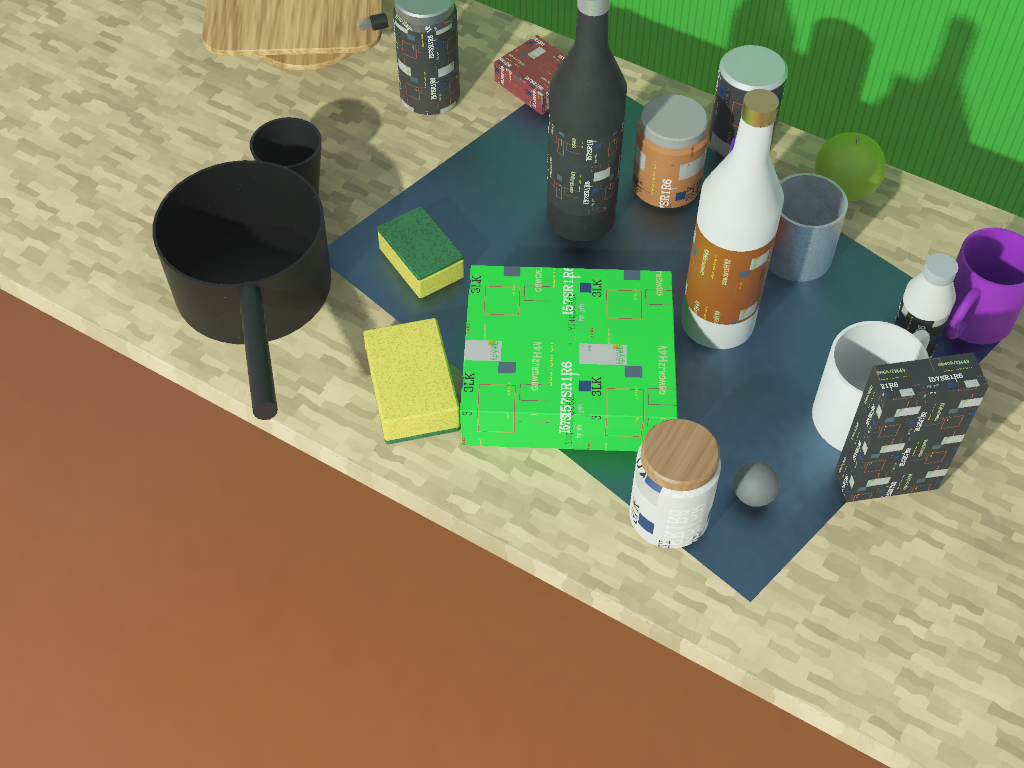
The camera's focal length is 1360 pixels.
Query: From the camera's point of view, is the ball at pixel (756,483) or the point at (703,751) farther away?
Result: the point at (703,751)
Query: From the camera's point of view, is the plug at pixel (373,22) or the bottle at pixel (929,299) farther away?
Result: the plug
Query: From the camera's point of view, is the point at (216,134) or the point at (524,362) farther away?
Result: the point at (216,134)
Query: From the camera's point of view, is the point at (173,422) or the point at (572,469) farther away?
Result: the point at (173,422)
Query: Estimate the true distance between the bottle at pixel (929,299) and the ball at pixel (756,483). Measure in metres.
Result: ~0.25 m
